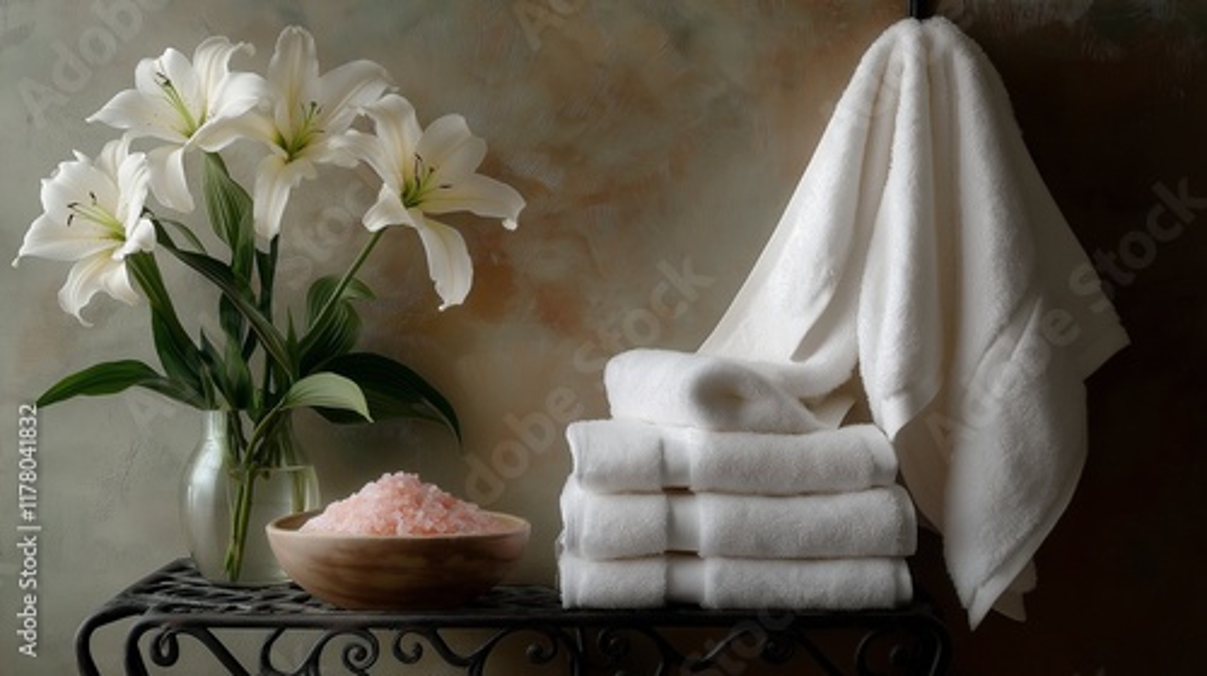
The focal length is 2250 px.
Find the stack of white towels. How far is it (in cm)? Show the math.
Location: (727, 496)
Opposite edges: (573, 469), (916, 529)
Span in pixels = sqrt((916 - 573)^2 + (529 - 469)^2) = 348 px
Real span ≈ 30.7 cm
Distance from the camera = focal length * real span / span in pixels = 2250 * 30.7 / 348 = 198.5 cm
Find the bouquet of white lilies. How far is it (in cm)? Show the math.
Location: (252, 230)
Opposite edges: (15, 264), (522, 201)
Span in pixels = sqrt((522 - 15)^2 + (264 - 201)^2) = 511 px
Real span ≈ 48.1 cm
Distance from the camera = focal length * real span / span in pixels = 2250 * 48.1 / 511 = 211.8 cm
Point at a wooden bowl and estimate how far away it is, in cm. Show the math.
Location: (397, 563)
Opposite edges: (278, 561), (515, 563)
Span in pixels = sqrt((515 - 278)^2 + (563 - 561)^2) = 237 px
Real span ≈ 20.8 cm
Distance from the camera = focal length * real span / span in pixels = 2250 * 20.8 / 237 = 197.5 cm
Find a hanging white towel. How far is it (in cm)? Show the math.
Location: (937, 300)
Opposite edges: (875, 44), (1015, 604)
Span in pixels = sqrt((1015 - 875)^2 + (604 - 44)^2) = 577 px
Real span ≈ 53.6 cm
Distance from the camera = focal length * real span / span in pixels = 2250 * 53.6 / 577 = 209.0 cm
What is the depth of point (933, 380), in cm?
205.3
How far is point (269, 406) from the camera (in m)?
2.149
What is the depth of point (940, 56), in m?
2.119
